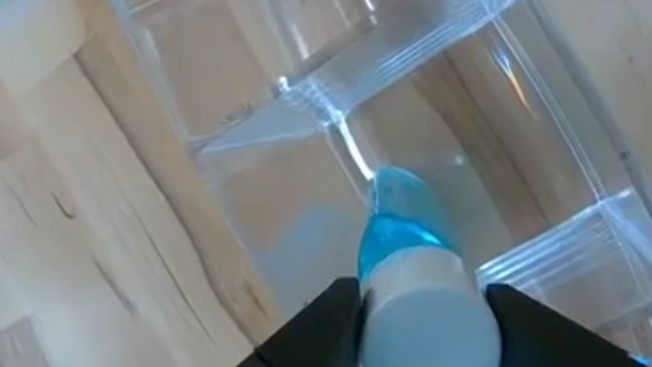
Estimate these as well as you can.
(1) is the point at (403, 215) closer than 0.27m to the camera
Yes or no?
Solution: yes
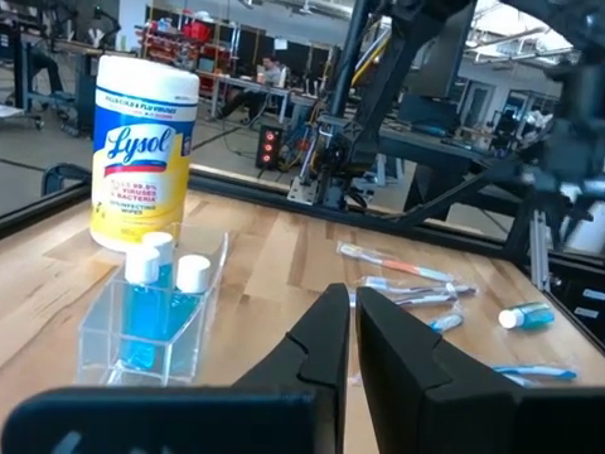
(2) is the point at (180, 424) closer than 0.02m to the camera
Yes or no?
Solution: no
